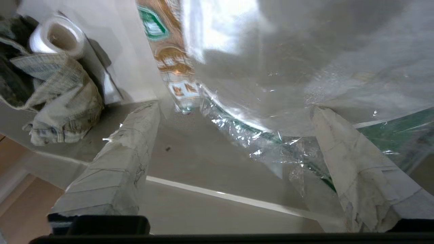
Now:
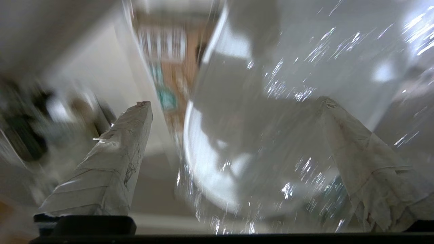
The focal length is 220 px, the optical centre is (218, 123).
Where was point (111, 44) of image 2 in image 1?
out of view
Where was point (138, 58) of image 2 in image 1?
out of view
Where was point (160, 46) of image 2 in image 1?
out of view
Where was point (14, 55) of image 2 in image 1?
out of view
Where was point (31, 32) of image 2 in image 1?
out of view
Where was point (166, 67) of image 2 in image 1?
out of view
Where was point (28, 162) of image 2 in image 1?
[12, 101]
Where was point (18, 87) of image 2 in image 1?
out of view
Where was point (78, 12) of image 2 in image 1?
out of view
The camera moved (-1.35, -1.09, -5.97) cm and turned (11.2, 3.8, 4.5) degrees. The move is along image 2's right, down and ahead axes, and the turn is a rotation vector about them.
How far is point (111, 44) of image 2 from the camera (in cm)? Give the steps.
Match in image 1: out of view, so can't triangulate
Estimated depth ≈ 29.1 cm
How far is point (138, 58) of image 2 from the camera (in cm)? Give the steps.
Match in image 1: out of view, so can't triangulate
Estimated depth ≈ 29.6 cm
